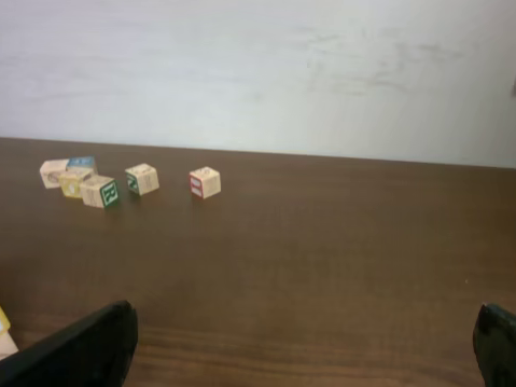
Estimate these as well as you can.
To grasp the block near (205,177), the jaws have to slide left.
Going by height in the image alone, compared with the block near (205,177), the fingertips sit lower.
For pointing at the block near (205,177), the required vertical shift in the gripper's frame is down.
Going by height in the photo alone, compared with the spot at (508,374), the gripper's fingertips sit higher.
